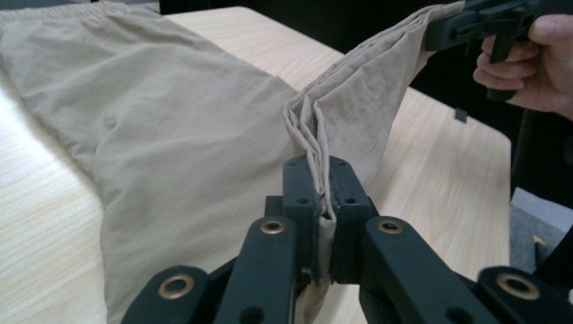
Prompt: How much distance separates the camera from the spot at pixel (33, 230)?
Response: 0.199 m

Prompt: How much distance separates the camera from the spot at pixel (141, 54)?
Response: 0.339 m

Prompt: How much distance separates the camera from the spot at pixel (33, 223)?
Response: 0.201 m

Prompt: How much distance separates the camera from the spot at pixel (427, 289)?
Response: 0.052 m

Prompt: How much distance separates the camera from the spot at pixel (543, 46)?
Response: 0.262 m

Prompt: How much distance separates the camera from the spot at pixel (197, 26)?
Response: 0.520 m

